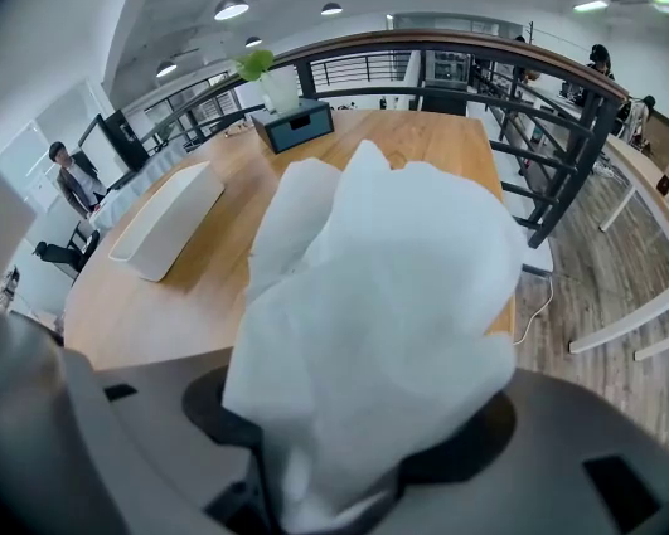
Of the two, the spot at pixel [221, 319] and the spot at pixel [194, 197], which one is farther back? Comparing how far the spot at pixel [221, 319] and the spot at pixel [194, 197] are from the camera, the farther is the spot at pixel [194, 197].
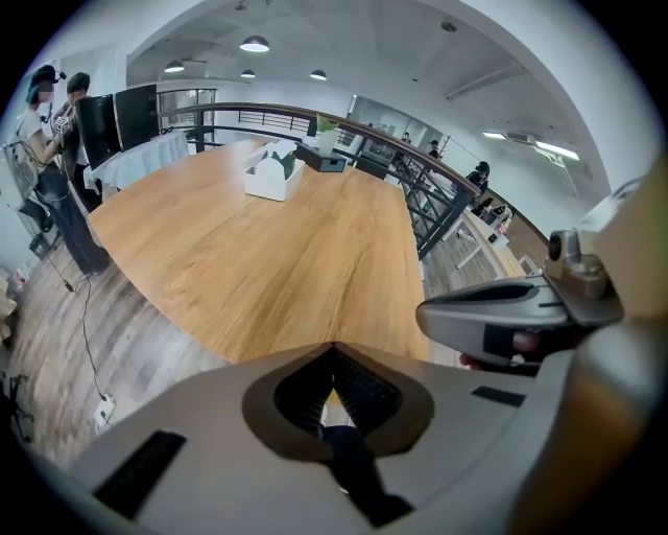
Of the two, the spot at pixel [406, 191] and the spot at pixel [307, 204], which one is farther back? Comparing how far the spot at pixel [406, 191] and the spot at pixel [307, 204] are from the camera, the farther is the spot at pixel [406, 191].
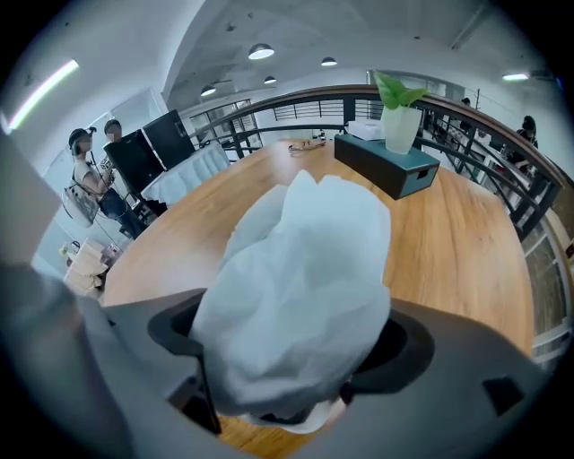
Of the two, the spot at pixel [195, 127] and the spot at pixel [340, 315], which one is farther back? Comparing how far the spot at pixel [195, 127] and the spot at pixel [340, 315] are from the camera, the farther is the spot at pixel [195, 127].
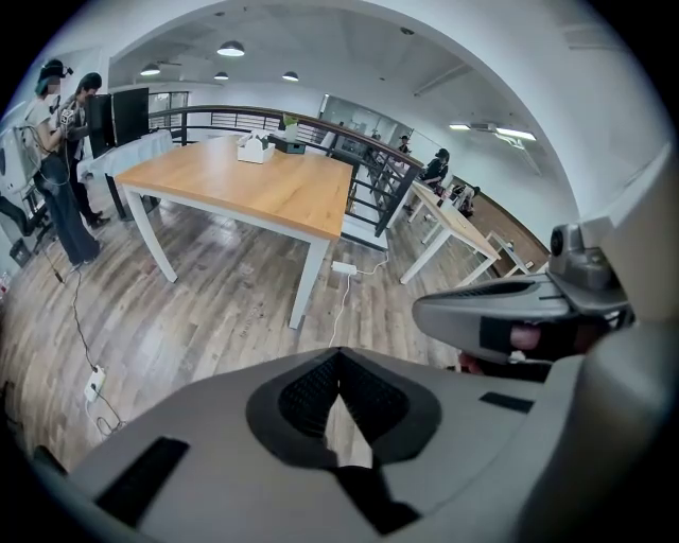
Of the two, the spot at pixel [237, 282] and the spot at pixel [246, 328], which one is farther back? Comparing how far the spot at pixel [237, 282] and the spot at pixel [246, 328] are from the camera, the farther is the spot at pixel [237, 282].
